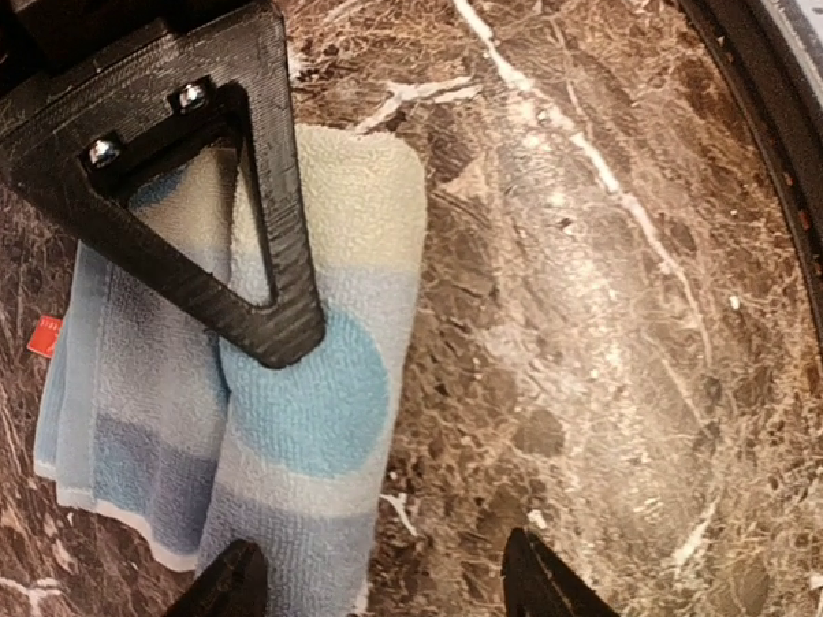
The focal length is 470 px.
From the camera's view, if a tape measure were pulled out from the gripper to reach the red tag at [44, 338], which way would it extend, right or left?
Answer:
left
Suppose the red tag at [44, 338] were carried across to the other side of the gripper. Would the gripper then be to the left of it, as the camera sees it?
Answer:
yes
